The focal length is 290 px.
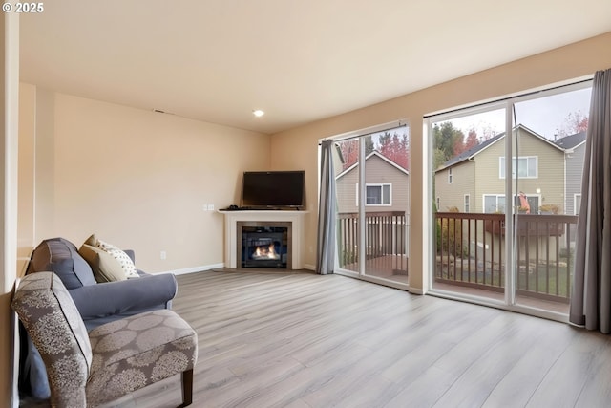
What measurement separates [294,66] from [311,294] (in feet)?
8.97

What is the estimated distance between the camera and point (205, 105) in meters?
4.25

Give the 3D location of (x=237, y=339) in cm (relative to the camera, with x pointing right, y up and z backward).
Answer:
(-59, -117, -251)

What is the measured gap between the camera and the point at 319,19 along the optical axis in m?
2.24

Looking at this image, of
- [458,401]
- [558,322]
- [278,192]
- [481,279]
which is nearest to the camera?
[458,401]

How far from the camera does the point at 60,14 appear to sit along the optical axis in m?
2.17

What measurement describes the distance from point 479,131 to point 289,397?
3.40 metres

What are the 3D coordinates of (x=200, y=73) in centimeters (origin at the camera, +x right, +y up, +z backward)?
(-115, 143, -316)

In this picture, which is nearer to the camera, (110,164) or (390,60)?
(390,60)

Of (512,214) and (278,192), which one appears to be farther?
(278,192)

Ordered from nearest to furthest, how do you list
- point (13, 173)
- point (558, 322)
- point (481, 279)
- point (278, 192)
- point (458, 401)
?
point (13, 173) → point (458, 401) → point (558, 322) → point (481, 279) → point (278, 192)

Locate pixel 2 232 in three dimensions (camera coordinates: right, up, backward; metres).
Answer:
(-1.30, -0.12, -1.25)

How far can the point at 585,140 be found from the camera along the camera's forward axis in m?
2.67

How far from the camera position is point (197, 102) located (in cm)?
412

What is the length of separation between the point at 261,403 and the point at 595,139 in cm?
339

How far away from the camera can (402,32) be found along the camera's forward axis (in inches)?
94.9

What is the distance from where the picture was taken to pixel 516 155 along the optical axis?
10.3ft

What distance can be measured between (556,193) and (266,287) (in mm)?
3555

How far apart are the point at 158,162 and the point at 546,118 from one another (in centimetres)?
506

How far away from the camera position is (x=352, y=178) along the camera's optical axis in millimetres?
4812

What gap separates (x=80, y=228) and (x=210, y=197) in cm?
191

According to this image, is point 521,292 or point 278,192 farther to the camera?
point 278,192

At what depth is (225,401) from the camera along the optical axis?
5.64 ft
